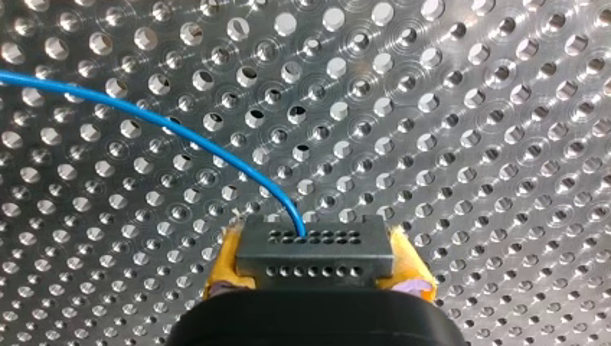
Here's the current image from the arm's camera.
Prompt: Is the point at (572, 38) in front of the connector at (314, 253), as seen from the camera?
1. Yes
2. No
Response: 2

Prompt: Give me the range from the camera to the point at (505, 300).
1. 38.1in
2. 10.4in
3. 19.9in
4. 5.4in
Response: 2

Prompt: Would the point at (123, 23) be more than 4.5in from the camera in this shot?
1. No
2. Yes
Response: 2

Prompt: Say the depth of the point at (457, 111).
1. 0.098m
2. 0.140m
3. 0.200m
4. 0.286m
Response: 3

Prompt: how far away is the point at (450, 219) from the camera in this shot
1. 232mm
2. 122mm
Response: 1

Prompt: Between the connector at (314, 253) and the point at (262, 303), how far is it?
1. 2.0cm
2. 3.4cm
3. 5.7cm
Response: 2

